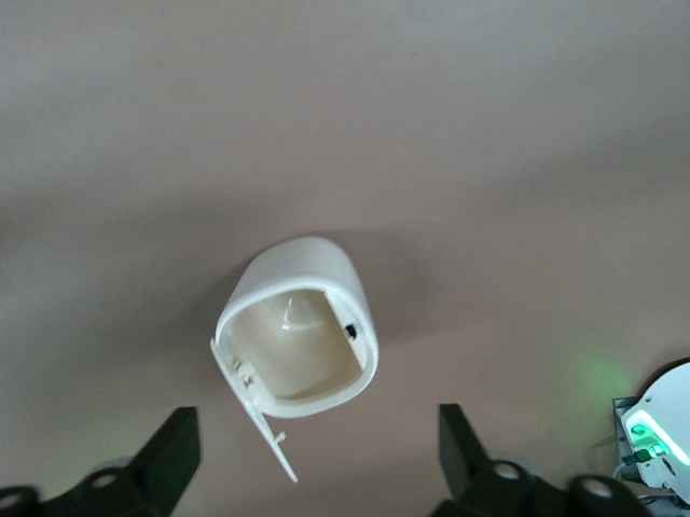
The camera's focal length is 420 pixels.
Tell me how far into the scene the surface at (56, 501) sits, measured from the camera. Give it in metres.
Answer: 0.097 metres.
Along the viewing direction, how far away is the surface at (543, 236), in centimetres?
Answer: 46.6 centimetres.
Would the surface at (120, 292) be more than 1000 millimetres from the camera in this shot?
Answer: No.
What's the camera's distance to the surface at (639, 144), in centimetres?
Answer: 43.3 centimetres.
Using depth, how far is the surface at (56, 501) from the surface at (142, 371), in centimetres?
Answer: 45.2 centimetres.
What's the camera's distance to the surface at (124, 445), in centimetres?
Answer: 54.6 centimetres.
